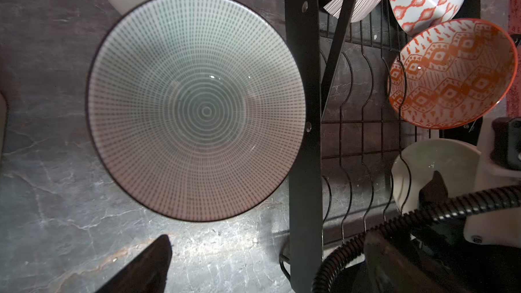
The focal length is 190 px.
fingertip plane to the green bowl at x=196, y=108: 78 millimetres.
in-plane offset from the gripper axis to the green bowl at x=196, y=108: Left 52 millimetres and up 37 millimetres.
